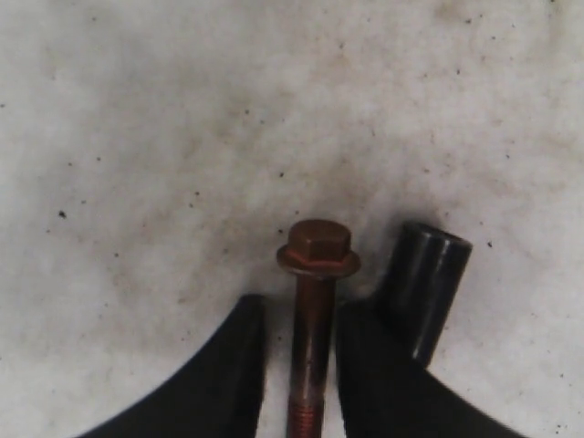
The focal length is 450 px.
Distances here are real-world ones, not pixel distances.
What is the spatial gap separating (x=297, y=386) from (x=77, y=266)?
63 mm

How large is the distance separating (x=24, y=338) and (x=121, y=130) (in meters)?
0.06

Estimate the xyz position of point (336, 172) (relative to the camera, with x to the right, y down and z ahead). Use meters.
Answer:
(0.011, -0.007, 0.116)

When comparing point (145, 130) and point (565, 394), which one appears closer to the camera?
point (145, 130)

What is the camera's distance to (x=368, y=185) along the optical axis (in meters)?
0.12

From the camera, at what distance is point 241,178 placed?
11.2 cm

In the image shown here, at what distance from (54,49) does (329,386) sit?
111 millimetres

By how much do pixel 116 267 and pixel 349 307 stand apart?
58 mm

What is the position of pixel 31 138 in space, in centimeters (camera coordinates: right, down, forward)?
(-5.9, -1.4, 10.2)

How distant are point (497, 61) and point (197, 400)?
4.17 inches

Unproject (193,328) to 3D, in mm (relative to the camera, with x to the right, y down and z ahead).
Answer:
(-26, 34, 119)

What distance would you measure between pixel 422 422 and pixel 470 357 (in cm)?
8.2

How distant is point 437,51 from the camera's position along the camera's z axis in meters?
0.11

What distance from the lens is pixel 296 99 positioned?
11.0 centimetres

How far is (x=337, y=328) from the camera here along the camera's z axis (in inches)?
4.54

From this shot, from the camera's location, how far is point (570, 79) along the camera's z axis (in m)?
0.12

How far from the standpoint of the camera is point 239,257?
0.12 meters

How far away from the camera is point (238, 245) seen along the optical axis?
116 millimetres

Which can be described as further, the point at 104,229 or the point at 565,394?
the point at 565,394

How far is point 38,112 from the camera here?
101 mm

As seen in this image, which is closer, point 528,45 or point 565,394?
point 528,45
